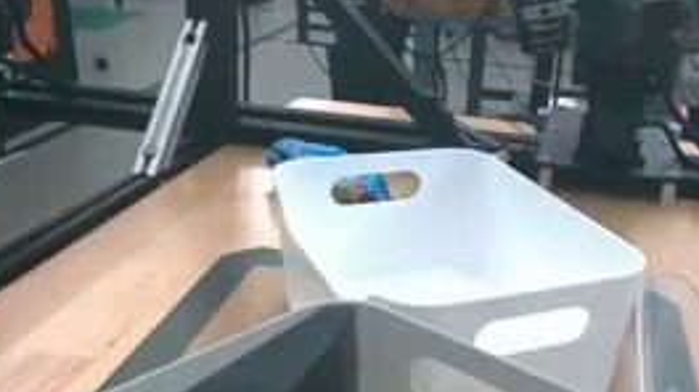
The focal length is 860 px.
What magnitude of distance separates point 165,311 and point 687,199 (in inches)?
17.36

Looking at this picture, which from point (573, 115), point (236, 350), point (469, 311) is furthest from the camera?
point (573, 115)

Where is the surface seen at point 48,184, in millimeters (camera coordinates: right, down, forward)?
(-1003, -38, 3186)

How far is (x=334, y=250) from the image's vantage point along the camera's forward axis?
1.732 ft

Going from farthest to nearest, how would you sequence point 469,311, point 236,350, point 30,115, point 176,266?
1. point 30,115
2. point 176,266
3. point 469,311
4. point 236,350

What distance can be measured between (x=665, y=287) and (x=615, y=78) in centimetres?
23.1

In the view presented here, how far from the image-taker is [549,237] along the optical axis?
1.540 feet

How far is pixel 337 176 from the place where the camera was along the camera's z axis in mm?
525

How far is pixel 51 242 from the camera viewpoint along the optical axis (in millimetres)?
603

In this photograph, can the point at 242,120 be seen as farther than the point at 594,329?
Yes

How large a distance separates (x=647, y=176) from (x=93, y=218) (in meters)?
0.435

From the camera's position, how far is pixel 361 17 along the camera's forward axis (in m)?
0.762

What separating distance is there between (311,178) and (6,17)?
48.8cm

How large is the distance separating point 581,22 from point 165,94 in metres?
0.363

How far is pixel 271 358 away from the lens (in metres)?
0.090

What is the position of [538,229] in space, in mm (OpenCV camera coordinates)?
(109, 19, 478)

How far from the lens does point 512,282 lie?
0.504 m

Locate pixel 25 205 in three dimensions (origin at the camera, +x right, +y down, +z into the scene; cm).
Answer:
(-101.5, 3.2, 299.5)

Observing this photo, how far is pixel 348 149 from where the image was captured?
79.7 centimetres

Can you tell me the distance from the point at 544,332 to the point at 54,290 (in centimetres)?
30.8

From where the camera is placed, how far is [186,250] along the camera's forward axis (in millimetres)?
601

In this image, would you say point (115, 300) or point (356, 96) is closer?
point (115, 300)
